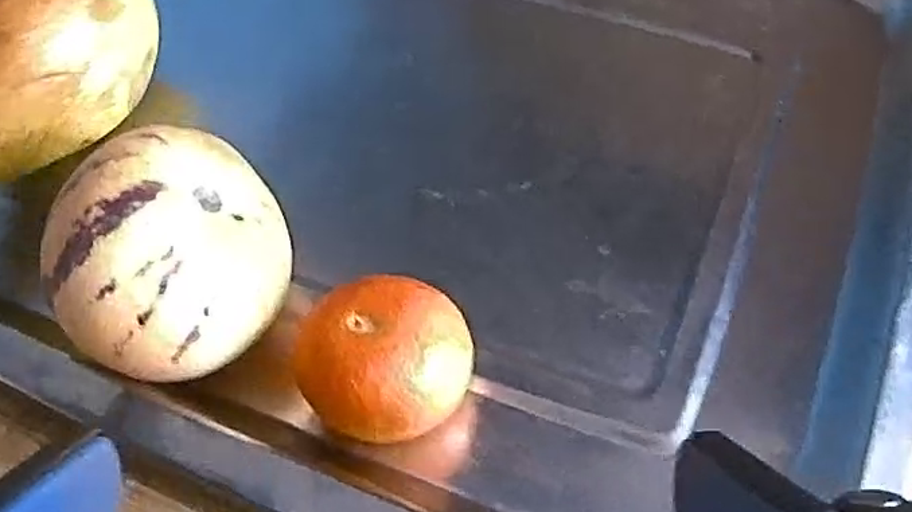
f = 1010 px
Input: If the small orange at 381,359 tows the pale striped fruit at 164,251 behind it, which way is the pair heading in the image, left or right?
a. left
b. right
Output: b
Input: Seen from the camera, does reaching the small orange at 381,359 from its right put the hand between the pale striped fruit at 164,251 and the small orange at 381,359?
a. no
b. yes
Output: a
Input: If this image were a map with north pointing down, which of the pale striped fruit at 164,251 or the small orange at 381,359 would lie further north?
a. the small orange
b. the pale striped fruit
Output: a
